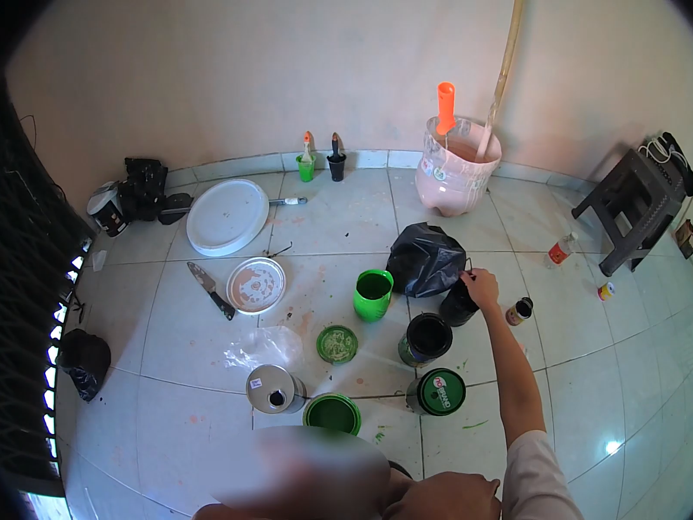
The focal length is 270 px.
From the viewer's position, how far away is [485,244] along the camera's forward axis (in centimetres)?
79.3

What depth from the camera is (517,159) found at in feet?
2.760

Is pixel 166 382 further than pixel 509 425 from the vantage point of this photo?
Yes

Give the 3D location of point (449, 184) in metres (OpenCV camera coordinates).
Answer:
(0.304, -0.226, 0.729)

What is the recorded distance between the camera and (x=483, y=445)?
0.466 meters

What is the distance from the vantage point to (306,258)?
2.518ft

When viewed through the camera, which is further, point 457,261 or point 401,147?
point 401,147

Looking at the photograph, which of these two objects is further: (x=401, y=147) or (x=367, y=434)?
(x=401, y=147)

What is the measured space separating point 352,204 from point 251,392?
2.155 ft

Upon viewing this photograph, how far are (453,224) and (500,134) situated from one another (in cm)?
40.0

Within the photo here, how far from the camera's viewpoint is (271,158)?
94.0cm

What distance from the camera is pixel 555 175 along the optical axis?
35.36 inches

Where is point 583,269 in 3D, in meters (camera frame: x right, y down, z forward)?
(0.903, 0.026, 0.719)

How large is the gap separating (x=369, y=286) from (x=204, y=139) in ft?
2.855

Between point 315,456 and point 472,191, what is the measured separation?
0.801 metres

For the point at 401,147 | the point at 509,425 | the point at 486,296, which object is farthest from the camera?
the point at 401,147

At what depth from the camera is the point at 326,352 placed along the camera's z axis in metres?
0.620

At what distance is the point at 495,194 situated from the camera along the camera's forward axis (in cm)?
91.2

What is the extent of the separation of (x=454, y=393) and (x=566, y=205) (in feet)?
3.425

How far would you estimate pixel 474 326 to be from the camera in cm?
66.1

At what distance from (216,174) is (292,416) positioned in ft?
3.056

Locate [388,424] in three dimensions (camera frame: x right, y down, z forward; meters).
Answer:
(0.092, 0.378, 0.525)

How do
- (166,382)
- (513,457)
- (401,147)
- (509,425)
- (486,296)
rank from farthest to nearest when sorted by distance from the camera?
(401,147) → (166,382) → (486,296) → (509,425) → (513,457)
